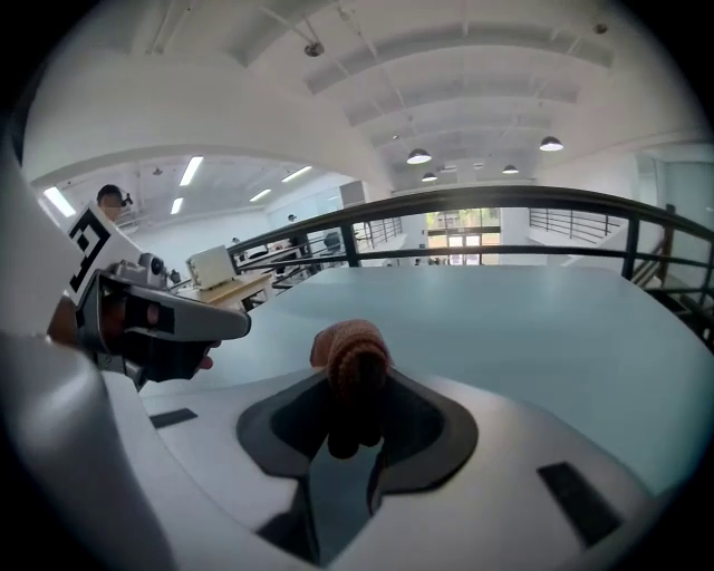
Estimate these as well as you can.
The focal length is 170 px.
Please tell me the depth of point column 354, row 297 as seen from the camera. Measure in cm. 44.6 cm
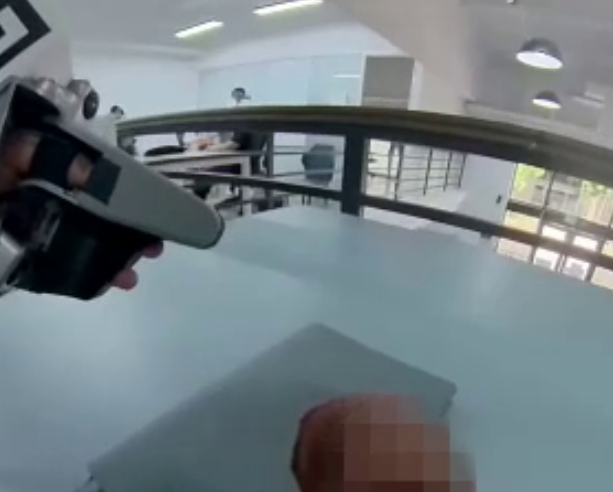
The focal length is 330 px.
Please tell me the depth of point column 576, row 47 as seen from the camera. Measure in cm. 386.3 cm
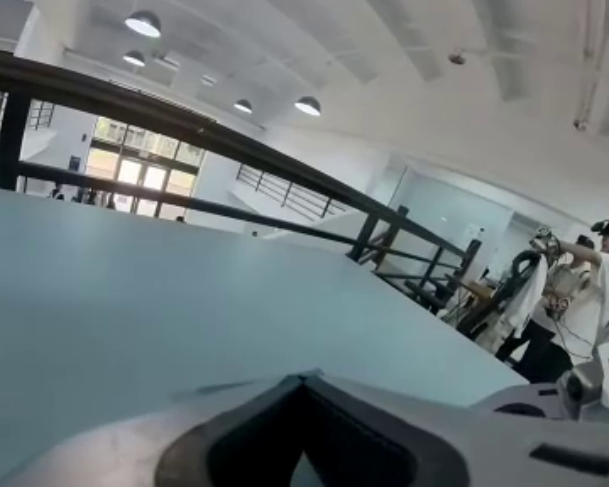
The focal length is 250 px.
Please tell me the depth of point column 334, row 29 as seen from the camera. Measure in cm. 347.2 cm
